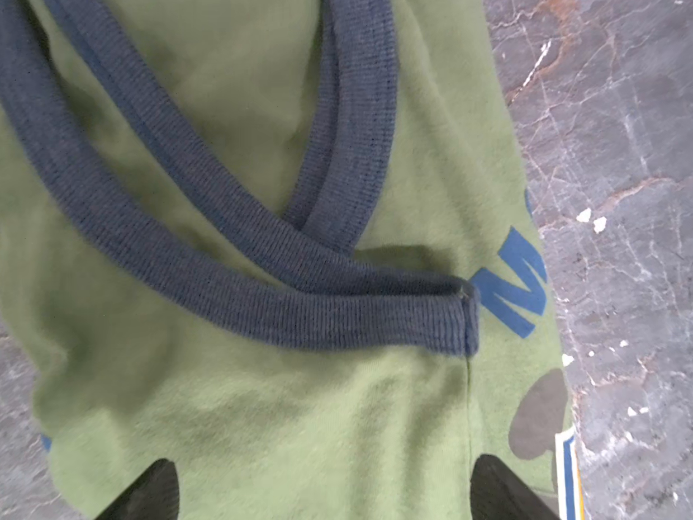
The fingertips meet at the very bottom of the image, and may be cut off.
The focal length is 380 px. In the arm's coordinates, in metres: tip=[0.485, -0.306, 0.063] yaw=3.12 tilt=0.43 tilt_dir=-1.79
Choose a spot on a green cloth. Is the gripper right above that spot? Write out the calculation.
Green cloth: at (321, 449)
Where the gripper would land: (314, 431)
Error right in the picture ≈ 0.002 m
Error up in the picture ≈ -0.007 m
Picture right, in the arm's axes = (cos(yaw), sin(yaw)) = (cos(3.12), sin(3.12)) = (-1.000, 0.022)
Picture up, in the arm's axes = (-sin(yaw), cos(yaw)) = (-0.022, -1.000)
Move = error right × picture right + error up × picture up = 0.002 × (-1.000, 0.022) + (-0.007) × (-0.022, -1.000) = (-0.002, 0.007) m
Goal = tip + move = (0.485, -0.306) + (-0.002, 0.007) = (0.483, -0.299) m
Length of the move = √((-0.002)² + 0.007²) = 0.007 m
Lined up (within 0.02 m)? 0.007 < 0.02, so yes
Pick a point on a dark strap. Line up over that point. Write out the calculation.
Dark strap: at (354, 305)
Where the gripper would land: (314, 431)
Error right in the picture ≈ 0.013 m
Error up in the picture ≈ 0.039 m
Picture right, in the arm's axes = (cos(yaw), sin(yaw)) = (cos(3.12), sin(3.12)) = (-1.000, 0.022)
Picture up, in the arm's axes = (-sin(yaw), cos(yaw)) = (-0.022, -1.000)
Move = error right × picture right + error up × picture up = 0.013 × (-1.000, 0.022) + 0.039 × (-0.022, -1.000) = (-0.014, -0.039) m
Goal = tip + move = (0.485, -0.306) + (-0.014, -0.039) = (0.471, -0.345) m
Length of the move = √((-0.014)² + (-0.039)²) = 0.041 m
Lined up to begin with (within 0.02 m)? 0.041 ≥ 0.02, so no
